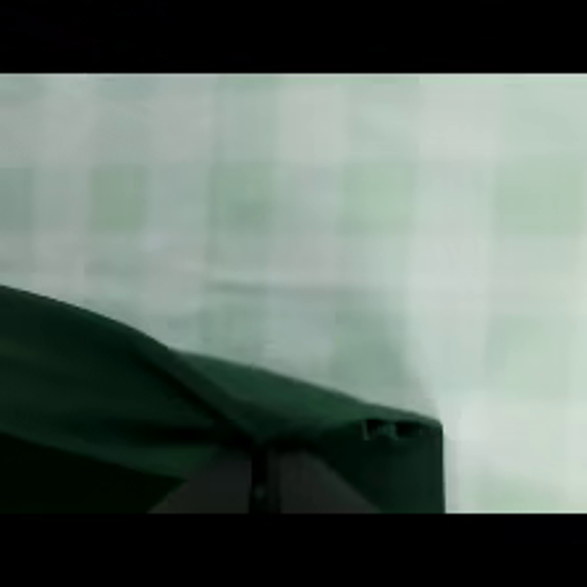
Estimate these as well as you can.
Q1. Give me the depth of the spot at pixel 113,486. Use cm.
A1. Roughly 33.2 cm from the viewpoint.

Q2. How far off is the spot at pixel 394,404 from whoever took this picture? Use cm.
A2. Roughly 32.2 cm.

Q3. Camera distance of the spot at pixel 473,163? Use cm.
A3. The spot at pixel 473,163 sits about 31.2 cm away.

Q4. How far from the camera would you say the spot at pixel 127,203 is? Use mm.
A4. That's 373 mm.

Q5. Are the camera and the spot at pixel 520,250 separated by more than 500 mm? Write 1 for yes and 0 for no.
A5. 0

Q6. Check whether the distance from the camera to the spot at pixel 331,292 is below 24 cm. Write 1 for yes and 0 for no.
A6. 0

